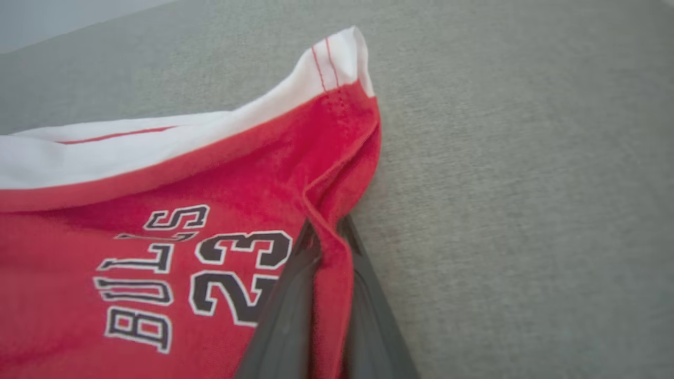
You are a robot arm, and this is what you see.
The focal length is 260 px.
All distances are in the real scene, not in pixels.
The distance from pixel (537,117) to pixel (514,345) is 9.9 centimeters.
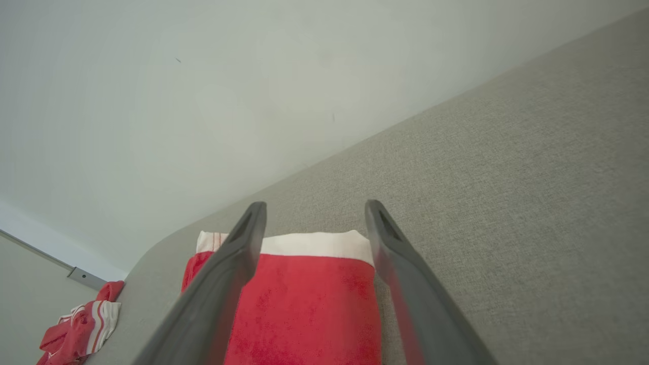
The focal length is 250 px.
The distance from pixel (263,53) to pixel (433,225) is 42.7 centimeters.
